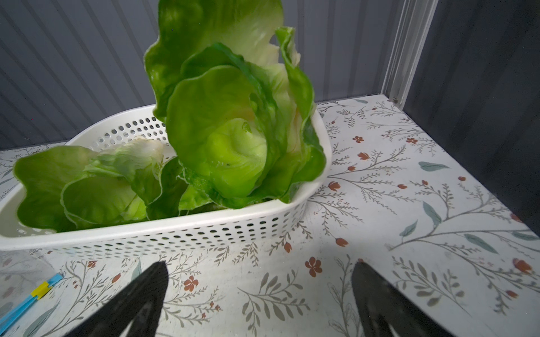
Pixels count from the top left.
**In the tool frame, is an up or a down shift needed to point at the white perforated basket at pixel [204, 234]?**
down

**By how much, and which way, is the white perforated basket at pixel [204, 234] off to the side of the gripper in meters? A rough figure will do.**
0.05 m left

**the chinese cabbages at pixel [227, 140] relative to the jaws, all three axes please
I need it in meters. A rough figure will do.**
0.03 m left / 0.04 m up / 0.08 m forward

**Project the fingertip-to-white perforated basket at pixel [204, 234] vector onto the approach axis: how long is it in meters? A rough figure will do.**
0.07 m

